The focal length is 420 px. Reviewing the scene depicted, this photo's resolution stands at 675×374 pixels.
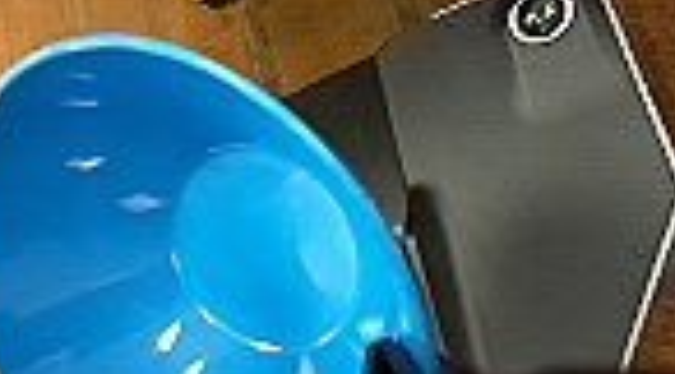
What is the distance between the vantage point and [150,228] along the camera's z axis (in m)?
0.180

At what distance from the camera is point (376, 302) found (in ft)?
0.484

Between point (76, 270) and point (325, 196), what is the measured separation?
104mm

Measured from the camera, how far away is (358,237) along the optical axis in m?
0.152

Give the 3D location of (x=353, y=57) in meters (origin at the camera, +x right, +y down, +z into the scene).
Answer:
(0.032, -0.251, 0.801)

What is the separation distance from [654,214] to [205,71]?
37.8 cm

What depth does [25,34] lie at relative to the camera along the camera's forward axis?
143.1 centimetres

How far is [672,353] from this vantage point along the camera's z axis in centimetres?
57.7

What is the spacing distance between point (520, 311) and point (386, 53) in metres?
0.308

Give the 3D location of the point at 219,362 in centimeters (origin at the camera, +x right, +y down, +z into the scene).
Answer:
(-5.0, 7.5, 18.0)

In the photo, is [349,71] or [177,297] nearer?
[177,297]

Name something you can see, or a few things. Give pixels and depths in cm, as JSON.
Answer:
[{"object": "blue bowl", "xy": [182, 237], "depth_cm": 18.4}]

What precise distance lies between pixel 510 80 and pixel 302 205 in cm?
32.7

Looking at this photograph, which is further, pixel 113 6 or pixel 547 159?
pixel 113 6

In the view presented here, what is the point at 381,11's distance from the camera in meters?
0.772

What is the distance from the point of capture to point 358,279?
0.157 meters

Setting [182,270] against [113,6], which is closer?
[182,270]

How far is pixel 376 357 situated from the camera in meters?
0.117
